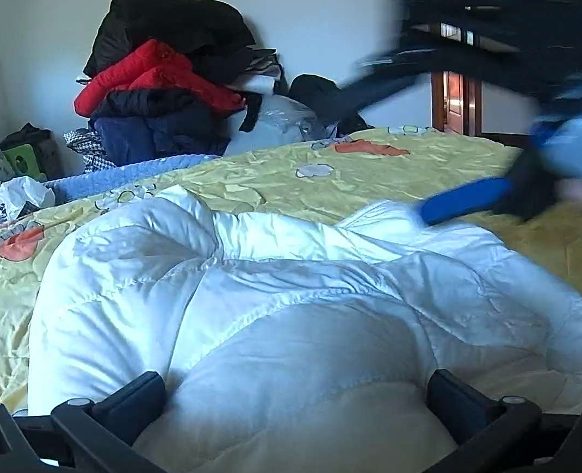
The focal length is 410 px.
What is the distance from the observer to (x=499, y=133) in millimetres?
3301

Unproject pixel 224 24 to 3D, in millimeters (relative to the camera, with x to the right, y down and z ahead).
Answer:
(-295, -950, 1620)

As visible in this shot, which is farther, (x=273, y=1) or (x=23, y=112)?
(x=23, y=112)

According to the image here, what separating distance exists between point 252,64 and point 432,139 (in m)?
1.203

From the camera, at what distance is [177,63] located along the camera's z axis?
1434 millimetres

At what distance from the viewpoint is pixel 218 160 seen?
698mm

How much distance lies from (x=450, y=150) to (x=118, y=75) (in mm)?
1326

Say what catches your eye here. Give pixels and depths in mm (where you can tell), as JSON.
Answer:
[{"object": "white quilted padded garment", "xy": [302, 299]}, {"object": "doorway", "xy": [454, 81]}, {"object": "crumpled plastic bag", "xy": [14, 195], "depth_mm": 653}, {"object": "yellow flowered bedspread", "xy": [411, 174], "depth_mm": 544}]

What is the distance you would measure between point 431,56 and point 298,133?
1.555 metres

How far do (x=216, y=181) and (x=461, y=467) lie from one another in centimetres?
56.9

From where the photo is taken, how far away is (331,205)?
1.489ft

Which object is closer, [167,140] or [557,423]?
[557,423]

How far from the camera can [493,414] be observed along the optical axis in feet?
0.289

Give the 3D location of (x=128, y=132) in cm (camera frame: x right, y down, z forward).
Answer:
(-59.2, -39.0, 138.1)

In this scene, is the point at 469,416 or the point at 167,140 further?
the point at 167,140

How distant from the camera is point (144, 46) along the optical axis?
1356 mm

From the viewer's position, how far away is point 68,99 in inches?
85.00

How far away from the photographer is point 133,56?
1380 mm
